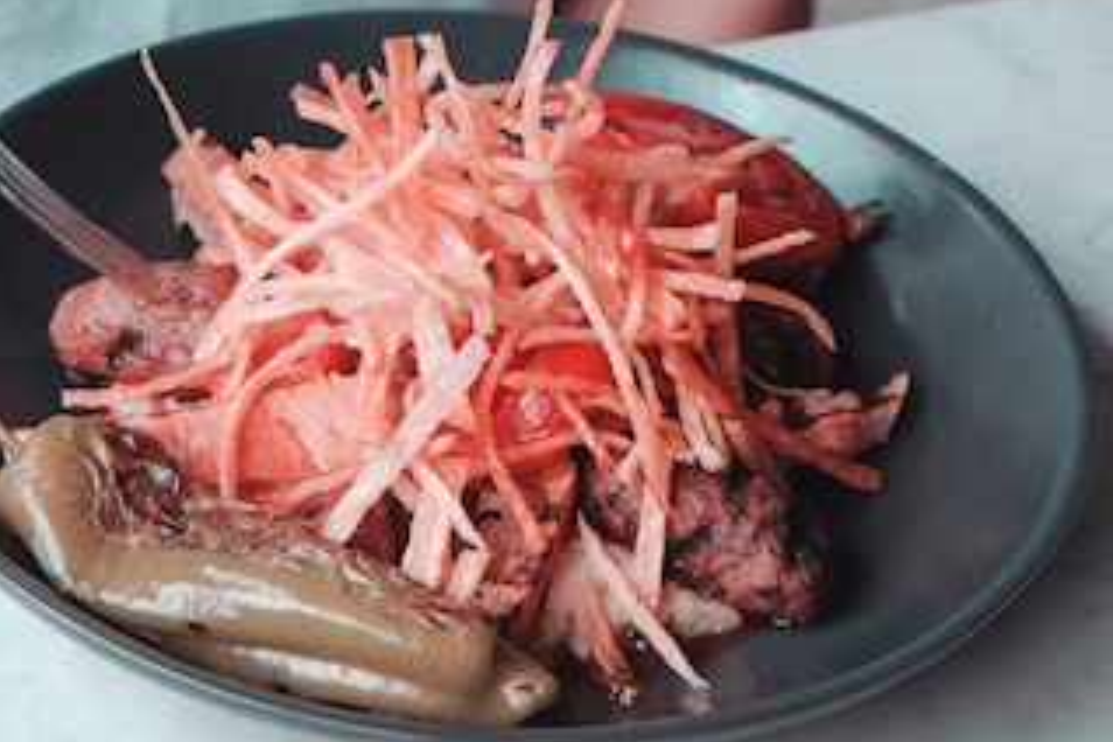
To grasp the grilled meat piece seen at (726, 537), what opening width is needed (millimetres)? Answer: 28 mm
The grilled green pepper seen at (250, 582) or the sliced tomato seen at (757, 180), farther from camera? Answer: The sliced tomato
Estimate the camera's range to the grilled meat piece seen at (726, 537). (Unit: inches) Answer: 36.1 in
